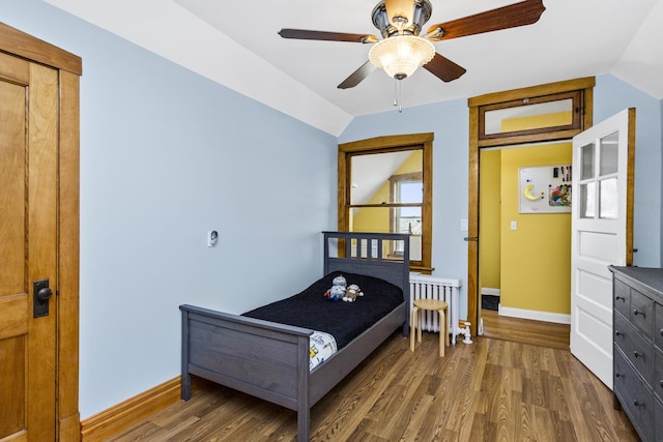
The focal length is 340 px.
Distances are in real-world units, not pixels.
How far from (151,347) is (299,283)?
5.21ft

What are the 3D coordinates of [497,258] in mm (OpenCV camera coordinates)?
(2466, 553, 4992)

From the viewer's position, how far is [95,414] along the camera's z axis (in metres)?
1.78

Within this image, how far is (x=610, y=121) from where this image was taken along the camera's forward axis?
2330 mm

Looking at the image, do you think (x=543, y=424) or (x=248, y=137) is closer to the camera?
(x=543, y=424)

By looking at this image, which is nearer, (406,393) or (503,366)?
(406,393)

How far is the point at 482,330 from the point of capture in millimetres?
3535

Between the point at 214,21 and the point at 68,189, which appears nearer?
the point at 68,189

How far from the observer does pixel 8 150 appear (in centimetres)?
152

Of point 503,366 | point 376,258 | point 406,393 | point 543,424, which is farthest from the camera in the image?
point 376,258

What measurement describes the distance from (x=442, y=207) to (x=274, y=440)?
8.57ft

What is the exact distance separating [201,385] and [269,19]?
2477mm

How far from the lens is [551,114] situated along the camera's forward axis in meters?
3.15

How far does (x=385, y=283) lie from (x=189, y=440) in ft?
6.91

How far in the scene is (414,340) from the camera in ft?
10.7

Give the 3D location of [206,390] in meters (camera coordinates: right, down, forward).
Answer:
(-0.86, 1.17, 2.32)

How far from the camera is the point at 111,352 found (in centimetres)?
185

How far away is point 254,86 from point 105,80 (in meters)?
1.13

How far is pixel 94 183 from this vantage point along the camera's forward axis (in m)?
1.78

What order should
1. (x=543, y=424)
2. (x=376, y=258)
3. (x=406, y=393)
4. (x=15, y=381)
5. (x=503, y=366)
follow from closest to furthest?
(x=15, y=381) → (x=543, y=424) → (x=406, y=393) → (x=503, y=366) → (x=376, y=258)

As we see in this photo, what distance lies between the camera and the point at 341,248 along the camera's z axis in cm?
406

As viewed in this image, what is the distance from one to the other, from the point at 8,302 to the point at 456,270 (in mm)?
3350

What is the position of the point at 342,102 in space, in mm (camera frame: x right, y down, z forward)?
(116, -1262, 3596)
